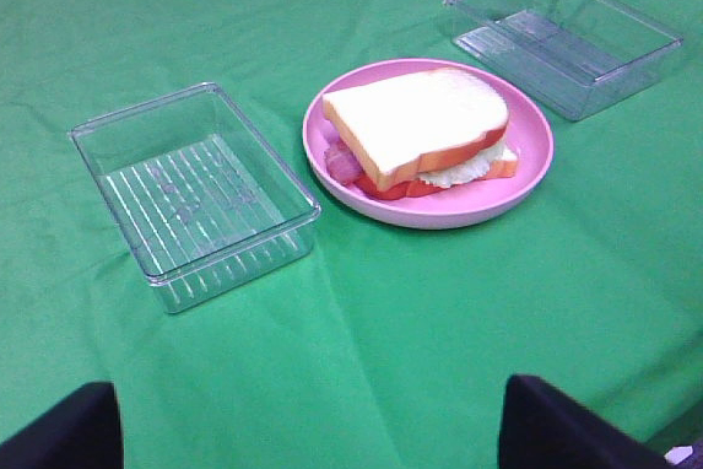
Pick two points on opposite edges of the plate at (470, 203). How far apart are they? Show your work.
Physical size ≈ 20.8 cm
Opposite edges: (303, 143), (552, 143)
Size in pixels = 552 - 303 = 249 px
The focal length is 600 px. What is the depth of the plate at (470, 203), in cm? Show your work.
Depth = focal length × physical size / size in pixels = 600 × 20.8 / 249 = 50.1 cm
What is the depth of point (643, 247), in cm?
47.3
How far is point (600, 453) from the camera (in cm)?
8.7
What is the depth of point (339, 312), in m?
0.435
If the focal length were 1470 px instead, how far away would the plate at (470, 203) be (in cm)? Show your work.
Depth = focal length × physical size / size in pixels = 1470 × 20.8 / 249 = 122.8 cm
